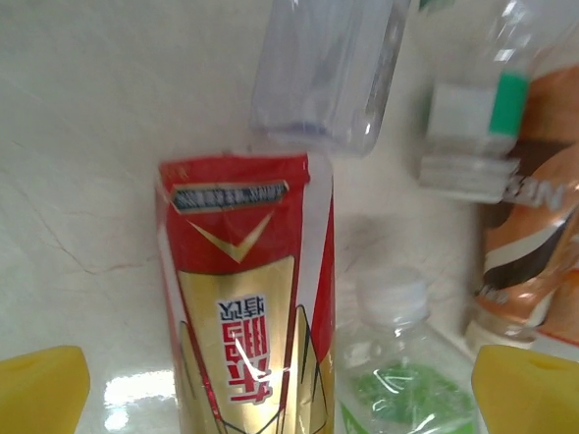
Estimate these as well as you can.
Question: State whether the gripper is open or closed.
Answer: It is open.

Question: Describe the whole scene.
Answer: Several plastic drink bottles lie on a pale, shiny surface with faint veins. A red-and-gold one with Chinese characters is near the middle, with clear bottles around it, some with green on their labels, and an orange-brown bottle at the right. Yellow gripper fingers show at the lower left and right edges.

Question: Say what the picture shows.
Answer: It shows a group of drink bottles lying on a light surface, seen from above between two yellow gripper fingers.

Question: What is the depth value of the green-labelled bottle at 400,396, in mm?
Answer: 178mm from the camera.

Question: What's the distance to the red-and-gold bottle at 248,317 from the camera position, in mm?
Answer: Estimated at 122mm.

